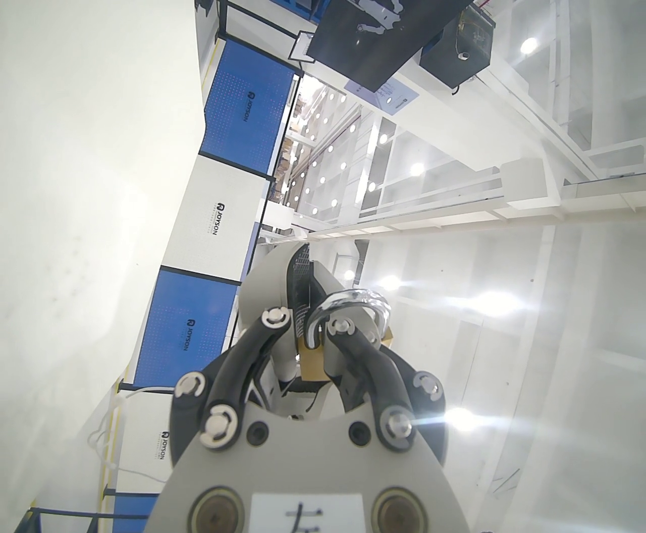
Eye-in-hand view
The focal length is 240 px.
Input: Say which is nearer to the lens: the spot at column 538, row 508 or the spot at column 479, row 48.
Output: the spot at column 479, row 48
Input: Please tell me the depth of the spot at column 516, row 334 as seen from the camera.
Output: 4.74 m
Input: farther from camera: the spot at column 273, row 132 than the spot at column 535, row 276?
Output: nope
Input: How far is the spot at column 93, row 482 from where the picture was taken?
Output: 2.58 m
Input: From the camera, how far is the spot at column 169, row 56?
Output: 0.25 m
